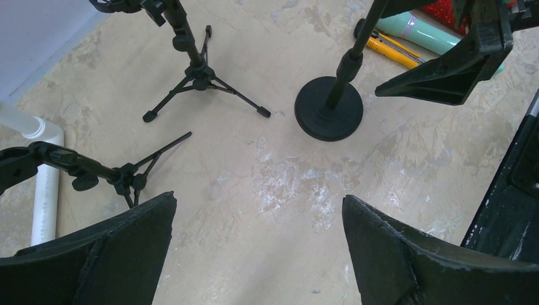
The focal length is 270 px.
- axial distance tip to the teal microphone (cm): 38.0
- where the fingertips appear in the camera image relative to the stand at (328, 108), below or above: below
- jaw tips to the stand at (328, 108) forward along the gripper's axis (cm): 25.8
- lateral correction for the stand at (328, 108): right
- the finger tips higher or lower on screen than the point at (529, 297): higher
